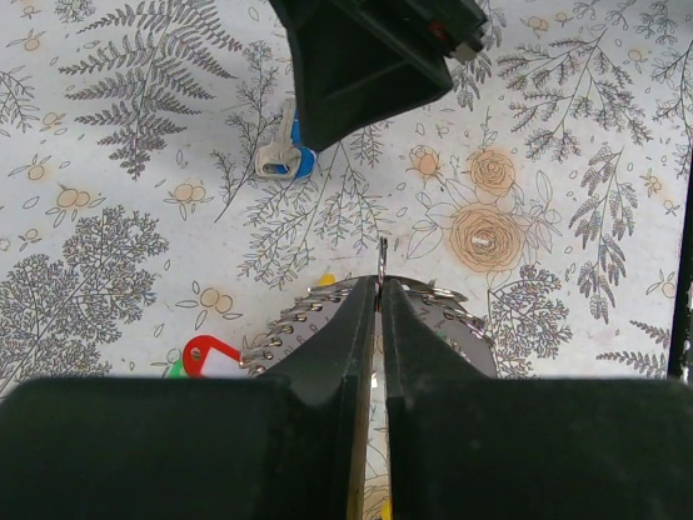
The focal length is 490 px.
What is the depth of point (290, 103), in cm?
28.5
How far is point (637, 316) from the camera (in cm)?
25.4
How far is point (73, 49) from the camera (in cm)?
28.7
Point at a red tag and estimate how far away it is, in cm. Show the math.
Location: (208, 358)
Edge pixels: (183, 356), (239, 356)
Span in the image = 239 − 183 = 56 px
True span ≈ 2.6 cm
Depth = focal length × true span ÷ span in the image = 490 × 2.6 ÷ 56 = 22.8 cm
